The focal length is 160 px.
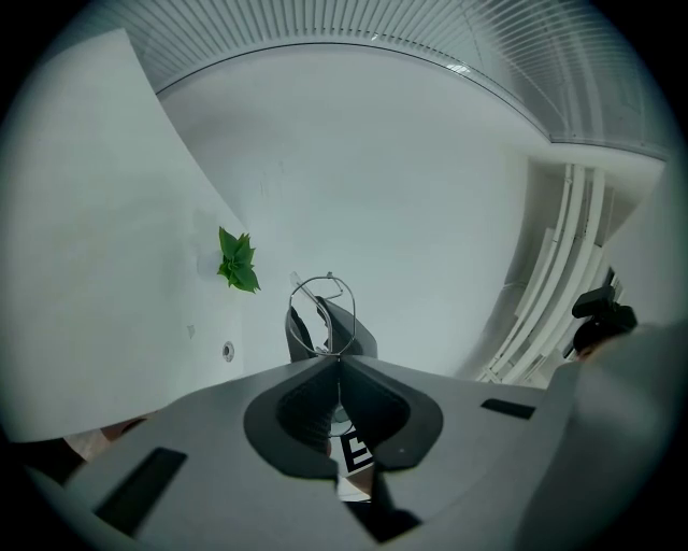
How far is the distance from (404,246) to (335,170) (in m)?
0.263

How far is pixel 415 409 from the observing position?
0.048 m

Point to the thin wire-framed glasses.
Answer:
(318, 314)

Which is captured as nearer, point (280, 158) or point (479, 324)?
point (280, 158)

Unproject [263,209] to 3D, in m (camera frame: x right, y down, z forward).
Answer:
(-0.202, -0.162, 0.364)

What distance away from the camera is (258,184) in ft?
1.131

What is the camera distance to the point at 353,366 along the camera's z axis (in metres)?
0.087

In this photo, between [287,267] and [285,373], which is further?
[287,267]

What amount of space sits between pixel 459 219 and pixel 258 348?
0.707 meters

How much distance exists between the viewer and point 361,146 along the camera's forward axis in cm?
34.1

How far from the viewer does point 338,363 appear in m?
0.095

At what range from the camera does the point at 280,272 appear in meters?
0.405

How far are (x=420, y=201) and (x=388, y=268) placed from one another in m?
0.201

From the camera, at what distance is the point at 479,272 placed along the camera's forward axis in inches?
18.42

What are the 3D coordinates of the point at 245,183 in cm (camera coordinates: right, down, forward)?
(-25.0, -22.8, 33.9)

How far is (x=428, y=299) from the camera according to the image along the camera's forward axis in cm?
46.5

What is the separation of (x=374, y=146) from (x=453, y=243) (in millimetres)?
348

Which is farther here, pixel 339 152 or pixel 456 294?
pixel 456 294
